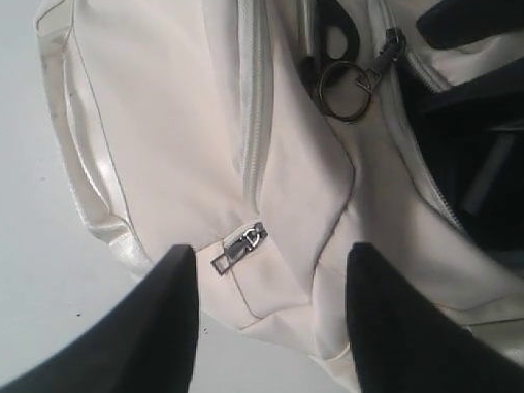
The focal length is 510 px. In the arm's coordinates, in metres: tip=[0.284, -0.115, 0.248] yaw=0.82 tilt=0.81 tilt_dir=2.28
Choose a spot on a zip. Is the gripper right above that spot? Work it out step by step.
Zip: at (251, 237)
Going straight down, the gripper lands at: (223, 348)
Gap right in the image ≈ 0.011 m
Gap up in the image ≈ 0.056 m
Image right, in the arm's axes = (cos(yaw), sin(yaw)) = (cos(0.82), sin(0.82)) = (0.682, 0.731)
Image up, in the arm's axes = (-sin(yaw), cos(yaw)) = (-0.731, 0.682)
Move = gap right × image right + gap up × image up = 0.011 × (0.682, 0.731) + 0.056 × (-0.731, 0.682) = (-0.033, 0.046) m
Target = tip + move = (0.284, -0.115) + (-0.033, 0.046) = (0.251, -0.069) m
Length of the move = √((-0.033)² + 0.046²) = 0.057 m
Lined up (within 0.02 m)? 0.057 ≥ 0.02, so no
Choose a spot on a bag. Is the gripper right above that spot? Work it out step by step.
Bag: at (198, 136)
Going straight down, the gripper lands at: (223, 348)
Gap right in the image ≈ -0.023 m
Gap up in the image ≈ 0.111 m
Image right, in the arm's axes = (cos(yaw), sin(yaw)) = (cos(0.82), sin(0.82)) = (0.682, 0.731)
Image up, in the arm's axes = (-sin(yaw), cos(yaw)) = (-0.731, 0.682)
Move = gap right × image right + gap up × image up = -0.023 × (0.682, 0.731) + 0.111 × (-0.731, 0.682) = (-0.097, 0.059) m
Target = tip + move = (0.284, -0.115) + (-0.097, 0.059) = (0.187, -0.056) m
Length of the move = √((-0.097)² + 0.059²) = 0.114 m
Lined up (within 0.02 m)? 0.114 ≥ 0.02, so no
